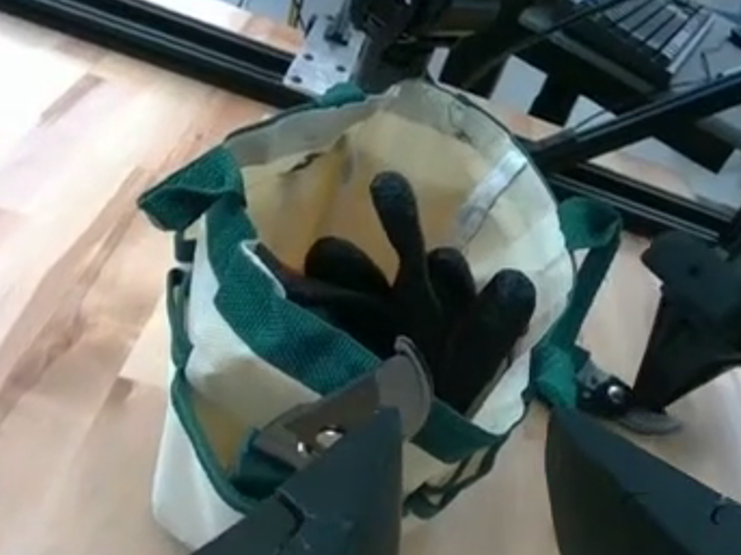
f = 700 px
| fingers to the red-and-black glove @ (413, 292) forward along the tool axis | 5.7in |
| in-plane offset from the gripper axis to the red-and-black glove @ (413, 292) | 0.4in left / 0.9in down |
